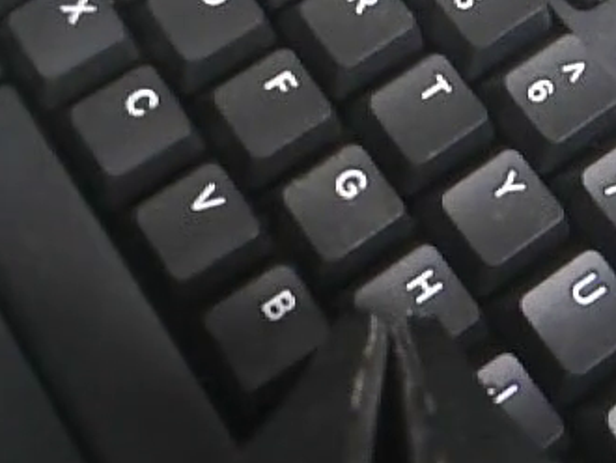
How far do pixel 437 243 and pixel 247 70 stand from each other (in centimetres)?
4.0

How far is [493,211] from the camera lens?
0.14 metres

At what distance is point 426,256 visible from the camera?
134 millimetres

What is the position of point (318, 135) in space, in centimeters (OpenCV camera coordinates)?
(0.2, -1.5, 14.0)

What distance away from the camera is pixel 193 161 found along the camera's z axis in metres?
0.14

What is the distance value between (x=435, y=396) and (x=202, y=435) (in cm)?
4.8

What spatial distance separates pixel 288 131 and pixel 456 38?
31 millimetres

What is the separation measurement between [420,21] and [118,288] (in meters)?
0.06

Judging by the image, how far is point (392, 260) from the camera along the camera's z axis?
0.14m

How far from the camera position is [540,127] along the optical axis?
137 mm

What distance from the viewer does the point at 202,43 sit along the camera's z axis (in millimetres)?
143

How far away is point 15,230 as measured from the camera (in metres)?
0.14

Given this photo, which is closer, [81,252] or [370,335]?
[370,335]

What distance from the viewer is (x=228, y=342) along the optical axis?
133mm

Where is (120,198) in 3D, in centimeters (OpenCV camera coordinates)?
(-2.8, -0.5, 14.0)

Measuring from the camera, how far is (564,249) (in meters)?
0.13

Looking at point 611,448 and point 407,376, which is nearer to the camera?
point 407,376

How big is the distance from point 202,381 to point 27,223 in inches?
1.38

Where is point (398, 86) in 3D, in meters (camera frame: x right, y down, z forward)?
(0.014, -0.022, 0.140)

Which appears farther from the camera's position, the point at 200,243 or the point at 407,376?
the point at 200,243

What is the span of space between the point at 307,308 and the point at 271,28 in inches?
1.78
